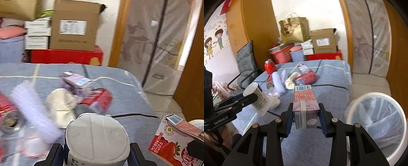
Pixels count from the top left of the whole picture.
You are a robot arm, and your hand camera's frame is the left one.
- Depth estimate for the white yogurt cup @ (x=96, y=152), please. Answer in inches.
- 3.8 inches or so.
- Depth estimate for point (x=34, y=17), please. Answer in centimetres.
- Point (x=34, y=17) sits about 72.8 centimetres away.
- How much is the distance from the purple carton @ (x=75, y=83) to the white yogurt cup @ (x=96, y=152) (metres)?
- Looks like 0.257 metres.
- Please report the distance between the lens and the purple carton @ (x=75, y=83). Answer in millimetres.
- That's 345 millimetres.
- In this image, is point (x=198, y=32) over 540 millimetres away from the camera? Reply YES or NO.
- YES.
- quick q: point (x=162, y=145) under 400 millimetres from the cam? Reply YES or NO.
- YES.
